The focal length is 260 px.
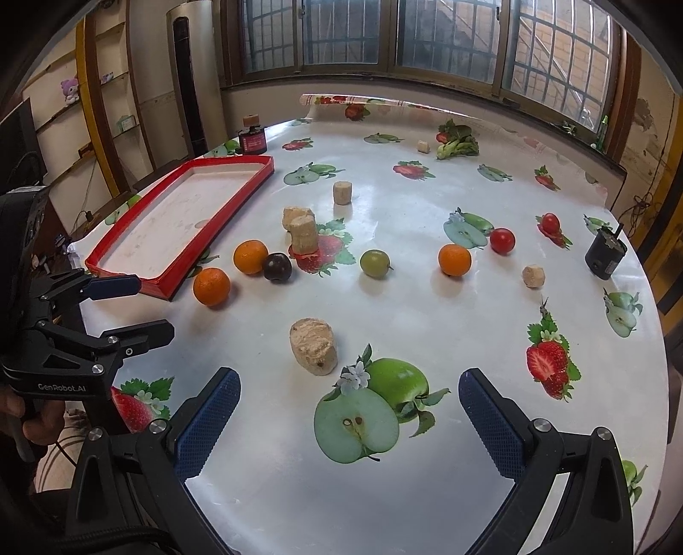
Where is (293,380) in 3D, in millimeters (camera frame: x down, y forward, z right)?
(65, 187, -41)

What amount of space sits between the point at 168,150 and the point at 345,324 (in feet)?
7.896

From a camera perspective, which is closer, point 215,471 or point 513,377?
point 215,471

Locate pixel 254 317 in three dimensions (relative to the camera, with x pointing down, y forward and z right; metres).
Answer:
(0.021, 0.223, -0.083)

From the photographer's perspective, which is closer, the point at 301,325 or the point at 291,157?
the point at 301,325

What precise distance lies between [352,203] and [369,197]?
32 mm

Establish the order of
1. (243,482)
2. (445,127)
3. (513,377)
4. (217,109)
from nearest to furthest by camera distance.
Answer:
(243,482) < (513,377) < (445,127) < (217,109)

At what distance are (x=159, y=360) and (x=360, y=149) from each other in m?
0.508

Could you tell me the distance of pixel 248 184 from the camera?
1.097 feet

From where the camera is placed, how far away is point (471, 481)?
13.4 centimetres

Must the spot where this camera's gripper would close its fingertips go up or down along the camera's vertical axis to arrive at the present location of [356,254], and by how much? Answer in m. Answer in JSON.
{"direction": "up", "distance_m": 0.078}

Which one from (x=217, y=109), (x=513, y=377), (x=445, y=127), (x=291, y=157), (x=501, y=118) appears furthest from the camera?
(x=217, y=109)

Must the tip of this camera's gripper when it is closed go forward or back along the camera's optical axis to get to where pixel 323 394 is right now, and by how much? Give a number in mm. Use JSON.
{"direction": "forward", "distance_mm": 52}

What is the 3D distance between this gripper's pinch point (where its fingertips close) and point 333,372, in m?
0.068

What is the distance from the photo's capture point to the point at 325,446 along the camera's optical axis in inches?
6.15

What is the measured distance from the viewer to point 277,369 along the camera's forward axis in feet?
0.630

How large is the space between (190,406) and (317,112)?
0.806 metres

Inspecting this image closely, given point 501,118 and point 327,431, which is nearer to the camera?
point 327,431

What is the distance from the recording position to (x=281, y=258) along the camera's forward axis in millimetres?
238

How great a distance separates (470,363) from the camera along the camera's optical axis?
0.639 ft

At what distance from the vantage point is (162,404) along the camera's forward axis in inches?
6.27

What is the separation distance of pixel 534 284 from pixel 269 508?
1.046 feet

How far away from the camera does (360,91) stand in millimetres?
1182

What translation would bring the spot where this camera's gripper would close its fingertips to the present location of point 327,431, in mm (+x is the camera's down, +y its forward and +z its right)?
(58, 34, -15)

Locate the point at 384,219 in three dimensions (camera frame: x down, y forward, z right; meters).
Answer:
(-0.093, 0.317, 0.045)

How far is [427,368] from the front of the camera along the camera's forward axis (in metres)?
0.194

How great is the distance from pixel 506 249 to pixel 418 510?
11.09 inches
